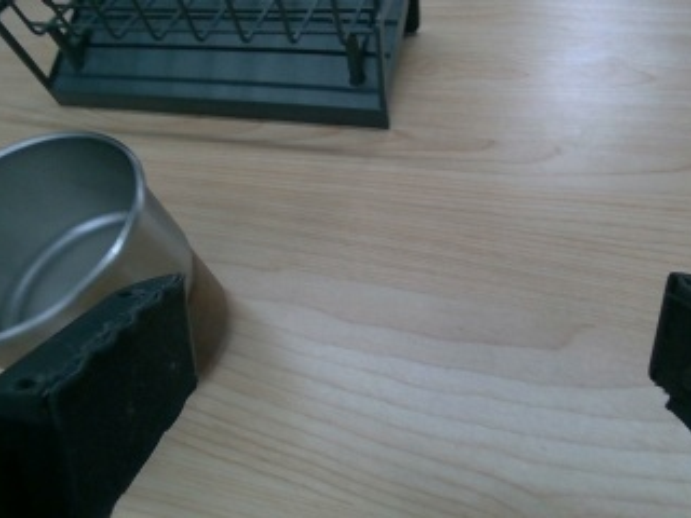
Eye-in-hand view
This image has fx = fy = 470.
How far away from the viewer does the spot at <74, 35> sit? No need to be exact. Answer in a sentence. Relative to the camera, the spot at <74, 35> sits at a depth of 31 cm.
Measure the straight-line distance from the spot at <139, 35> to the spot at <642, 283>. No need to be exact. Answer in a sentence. The straight-line distance between the spot at <139, 35> and the spot at <642, 283> is 32 cm.
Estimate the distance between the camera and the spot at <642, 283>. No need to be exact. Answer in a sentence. The camera sees the spot at <642, 283> at a depth of 18 cm.
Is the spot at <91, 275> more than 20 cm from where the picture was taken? Nope
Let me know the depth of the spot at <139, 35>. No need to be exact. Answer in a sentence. Measured from the camera, the spot at <139, 35> is 31 cm away.
